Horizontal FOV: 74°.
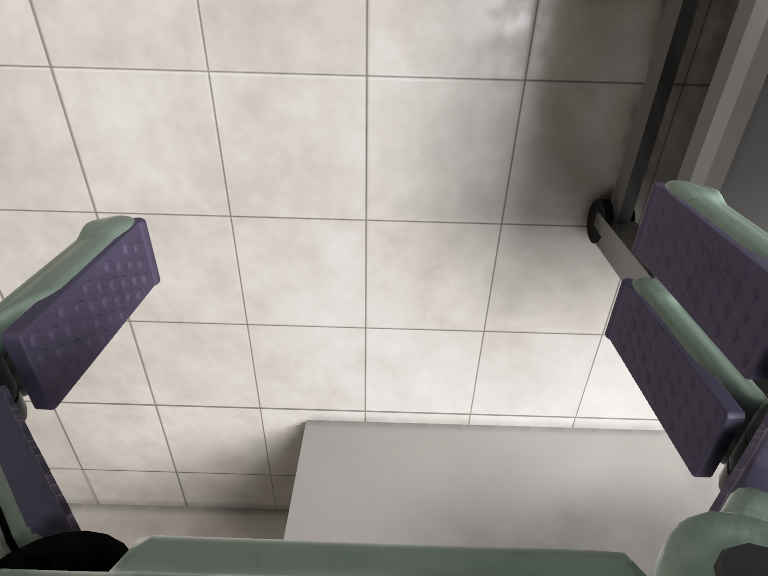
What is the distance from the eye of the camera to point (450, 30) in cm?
107.3

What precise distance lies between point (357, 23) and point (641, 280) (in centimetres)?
109.9

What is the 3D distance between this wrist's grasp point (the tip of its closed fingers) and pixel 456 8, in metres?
1.09

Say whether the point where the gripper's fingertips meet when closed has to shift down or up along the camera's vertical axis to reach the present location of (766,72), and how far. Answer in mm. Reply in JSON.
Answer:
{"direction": "up", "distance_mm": 305}

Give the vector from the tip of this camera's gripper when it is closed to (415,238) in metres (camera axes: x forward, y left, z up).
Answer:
(1.212, -0.082, 0.123)

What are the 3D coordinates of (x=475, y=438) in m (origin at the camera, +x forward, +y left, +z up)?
(1.673, -0.301, -0.495)

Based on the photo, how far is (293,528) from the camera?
4.578ft

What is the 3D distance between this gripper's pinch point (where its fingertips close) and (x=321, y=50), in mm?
1101

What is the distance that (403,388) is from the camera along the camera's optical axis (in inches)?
64.43

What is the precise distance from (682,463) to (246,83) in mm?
1678

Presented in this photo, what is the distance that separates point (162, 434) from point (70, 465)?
1.383ft

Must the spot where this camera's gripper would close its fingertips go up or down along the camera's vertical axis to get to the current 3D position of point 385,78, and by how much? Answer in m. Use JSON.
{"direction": "up", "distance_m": 0.456}

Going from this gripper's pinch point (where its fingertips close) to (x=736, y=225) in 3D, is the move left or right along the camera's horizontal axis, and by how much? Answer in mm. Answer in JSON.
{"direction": "right", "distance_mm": 65}

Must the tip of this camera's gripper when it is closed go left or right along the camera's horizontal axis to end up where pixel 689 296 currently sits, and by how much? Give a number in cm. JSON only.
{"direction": "right", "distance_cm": 6.1}

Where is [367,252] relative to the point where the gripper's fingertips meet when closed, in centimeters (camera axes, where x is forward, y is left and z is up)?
(123.7, 4.6, 8.7)

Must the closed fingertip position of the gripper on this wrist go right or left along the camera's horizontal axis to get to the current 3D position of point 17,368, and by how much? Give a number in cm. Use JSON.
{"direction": "left", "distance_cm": 6.6}

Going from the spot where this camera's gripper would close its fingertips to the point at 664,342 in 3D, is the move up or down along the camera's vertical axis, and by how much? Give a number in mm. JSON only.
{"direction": "down", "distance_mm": 20}

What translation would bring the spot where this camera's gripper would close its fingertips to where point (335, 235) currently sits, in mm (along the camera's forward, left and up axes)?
(1211, 129, 130)

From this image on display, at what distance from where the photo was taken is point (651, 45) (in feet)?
3.55

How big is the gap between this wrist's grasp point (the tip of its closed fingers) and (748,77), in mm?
863
